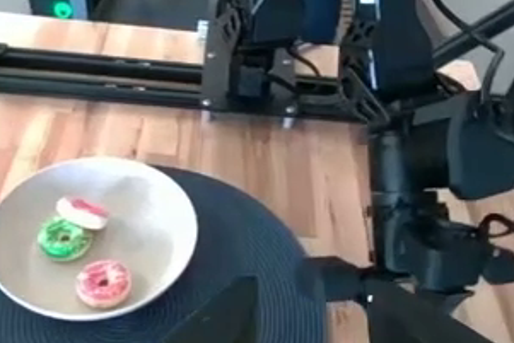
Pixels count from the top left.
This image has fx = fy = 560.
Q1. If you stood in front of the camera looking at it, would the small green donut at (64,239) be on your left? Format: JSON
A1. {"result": "no"}

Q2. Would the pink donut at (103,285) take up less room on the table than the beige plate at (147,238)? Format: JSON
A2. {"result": "yes"}

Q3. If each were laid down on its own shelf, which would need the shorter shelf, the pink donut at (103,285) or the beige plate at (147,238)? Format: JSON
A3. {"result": "the pink donut"}

